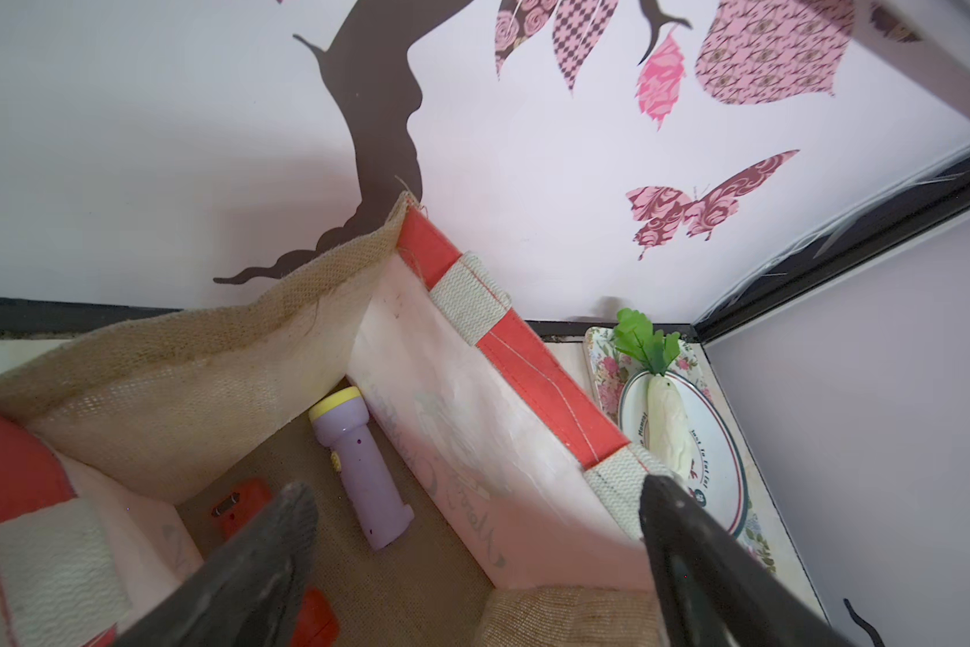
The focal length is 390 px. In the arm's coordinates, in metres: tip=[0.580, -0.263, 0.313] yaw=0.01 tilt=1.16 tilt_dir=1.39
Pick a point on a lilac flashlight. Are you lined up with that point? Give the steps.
Lilac flashlight: at (357, 463)
Where the gripper would land if it went straight down: (333, 571)
Error right in the image: about 0.001 m
Error up in the image: about 0.066 m
Image right, in the arm's axes = (cos(yaw), sin(yaw)) = (cos(0.01), sin(0.01)) = (1.000, 0.010)
Image up, in the arm's axes = (-sin(yaw), cos(yaw)) = (-0.010, 1.000)
Move = error right * image right + error up * image up = 0.001 * (1.000, 0.010) + 0.066 * (-0.010, 1.000) = (0.000, 0.066) m
Goal = tip + move = (0.580, -0.263) + (0.000, 0.066) = (0.580, -0.197) m
Distance to move = sqrt(0.000^2 + 0.066^2) = 0.066 m
Lined up (within 0.02 m)? 0.066 >= 0.02, so no
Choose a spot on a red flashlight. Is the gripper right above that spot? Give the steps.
Red flashlight: at (239, 506)
Where the gripper would land if it went straight down: (333, 571)
Error right in the image: about -0.076 m
Error up in the image: about 0.034 m
Image right, in the arm's axes = (cos(yaw), sin(yaw)) = (cos(0.01), sin(0.01)) = (1.000, 0.010)
Image up, in the arm's axes = (-sin(yaw), cos(yaw)) = (-0.010, 1.000)
Move = error right * image right + error up * image up = -0.076 * (1.000, 0.010) + 0.034 * (-0.010, 1.000) = (-0.076, 0.033) m
Goal = tip + move = (0.580, -0.263) + (-0.076, 0.033) = (0.504, -0.230) m
Distance to move = sqrt((-0.076)^2 + 0.033^2) = 0.083 m
Lined up (within 0.02 m)? 0.083 >= 0.02, so no
